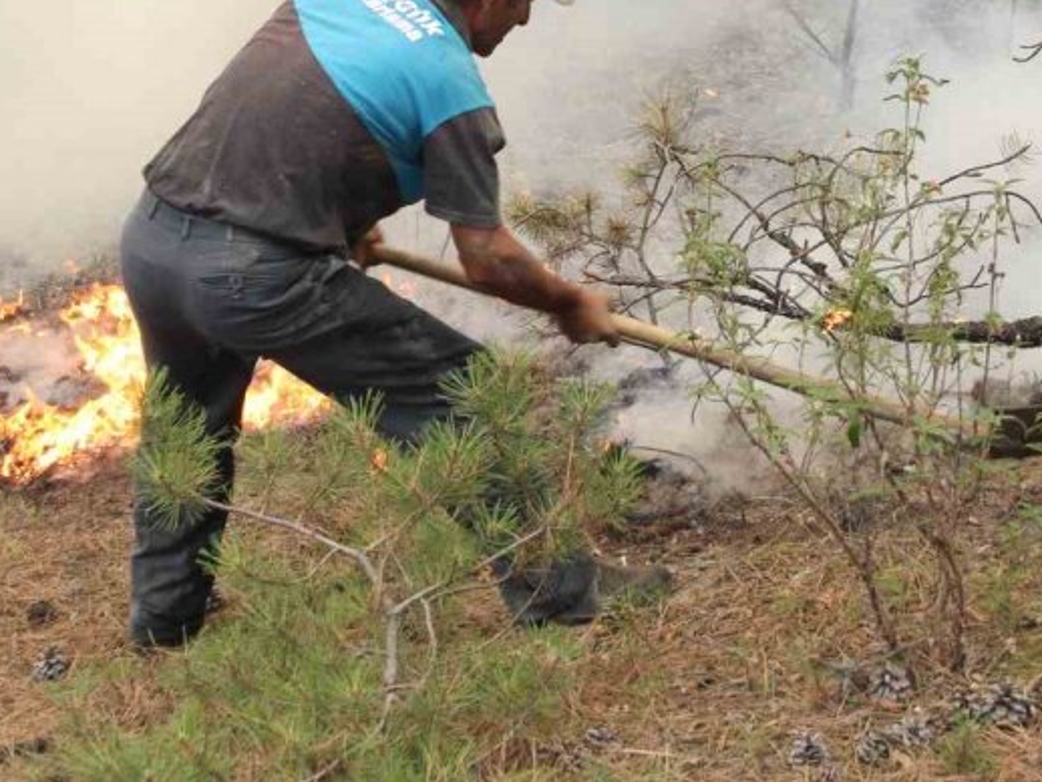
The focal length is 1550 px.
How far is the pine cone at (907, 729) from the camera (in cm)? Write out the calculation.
Edges: (883, 733), (938, 733)
Physical size ≈ 11.3 cm
Size in the image = 938 - 883 = 55 px
Distance = focal length * physical size / size in the image = 1550 * 11.3 / 55 = 318.5 cm
